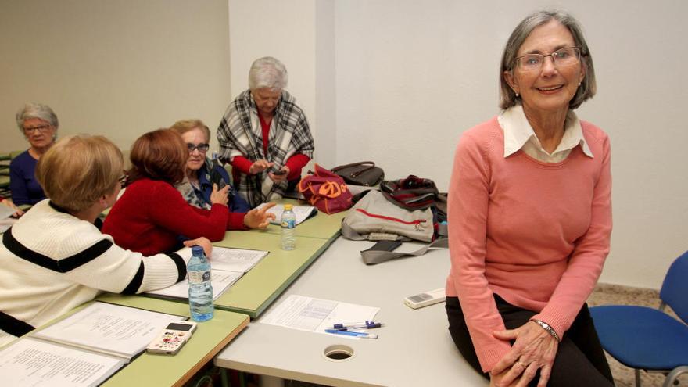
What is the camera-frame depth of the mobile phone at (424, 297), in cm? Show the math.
Opposite edges: (404, 303), (445, 291)
Real size parallel to the image plane ≈ 15.4 cm
Size in pixels = sqrt((445 - 404)^2 + (303 - 291)^2) = 43 px
Focal length ≈ 470 px
Distance from the camera = focal length * real size / size in pixels = 470 * 15.4 / 43 = 168.3 cm
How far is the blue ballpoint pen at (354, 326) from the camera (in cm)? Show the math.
Opposite edges: (332, 327), (382, 324)
Real size parallel to the image plane ≈ 16.0 cm
Size in pixels = sqrt((382 - 332)^2 + (327 - 324)^2) = 50 px
Distance from the camera = focal length * real size / size in pixels = 470 * 16.0 / 50 = 150.4 cm
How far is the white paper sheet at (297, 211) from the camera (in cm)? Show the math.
Opposite edges: (257, 208), (315, 208)
Real size parallel to the image plane ≈ 32.9 cm
Size in pixels = 315 - 257 = 58 px
Distance from the camera = focal length * real size / size in pixels = 470 * 32.9 / 58 = 266.6 cm
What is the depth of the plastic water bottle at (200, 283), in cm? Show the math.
Opposite edges: (196, 244), (203, 321)
Real size parallel to the image plane ≈ 24.1 cm
Size in pixels = sqrt((203 - 196)^2 + (321 - 244)^2) = 77 px
Distance from the camera = focal length * real size / size in pixels = 470 * 24.1 / 77 = 147.1 cm
